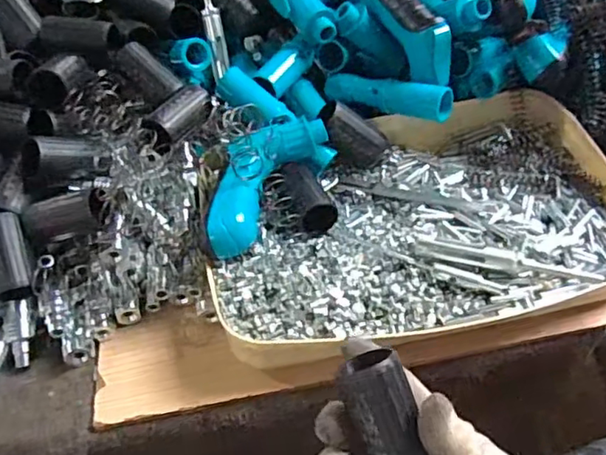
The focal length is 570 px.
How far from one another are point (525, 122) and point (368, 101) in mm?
149

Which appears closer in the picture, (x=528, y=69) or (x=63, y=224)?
(x=63, y=224)

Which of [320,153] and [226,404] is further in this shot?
[320,153]

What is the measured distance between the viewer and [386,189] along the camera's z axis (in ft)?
1.64

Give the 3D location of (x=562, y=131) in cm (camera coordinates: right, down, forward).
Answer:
(23.5, -8.6, 51.6)

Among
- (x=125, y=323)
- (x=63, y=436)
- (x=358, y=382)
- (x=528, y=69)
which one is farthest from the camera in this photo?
(x=528, y=69)

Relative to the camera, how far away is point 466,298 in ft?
1.34

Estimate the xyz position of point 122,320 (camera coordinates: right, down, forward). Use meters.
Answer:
(-0.142, 0.073, 0.454)

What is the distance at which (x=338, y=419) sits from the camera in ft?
0.94

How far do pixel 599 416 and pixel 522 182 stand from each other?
1.437ft

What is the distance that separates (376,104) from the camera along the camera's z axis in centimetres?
51.9

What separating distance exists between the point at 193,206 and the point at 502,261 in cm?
24.3

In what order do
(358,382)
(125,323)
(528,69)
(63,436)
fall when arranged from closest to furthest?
(358,382), (63,436), (125,323), (528,69)

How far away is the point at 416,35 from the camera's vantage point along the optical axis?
48.8cm

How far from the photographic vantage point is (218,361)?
43.1 centimetres

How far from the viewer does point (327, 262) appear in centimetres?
42.6

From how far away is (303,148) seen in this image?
46.4 cm

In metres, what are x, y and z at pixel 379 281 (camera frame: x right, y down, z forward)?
(0.055, 0.039, 0.418)

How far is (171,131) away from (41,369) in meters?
0.21

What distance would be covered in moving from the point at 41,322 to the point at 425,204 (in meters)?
0.32

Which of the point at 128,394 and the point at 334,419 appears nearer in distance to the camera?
the point at 334,419

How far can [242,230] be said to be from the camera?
1.406 feet

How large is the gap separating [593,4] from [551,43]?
5.5 centimetres
